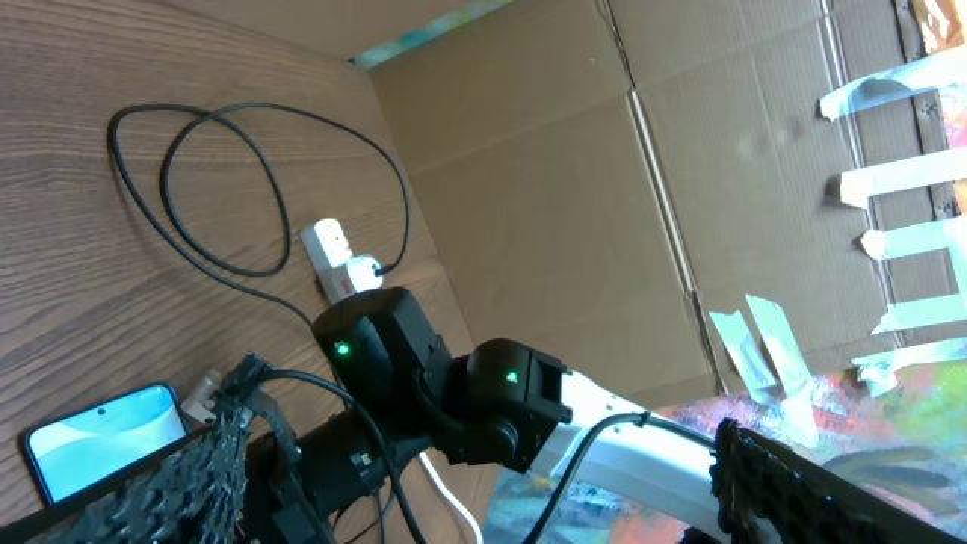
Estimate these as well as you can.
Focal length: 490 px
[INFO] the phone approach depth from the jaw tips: 15.4 centimetres
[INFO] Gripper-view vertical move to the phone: down
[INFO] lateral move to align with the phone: 25.1 centimetres to the left
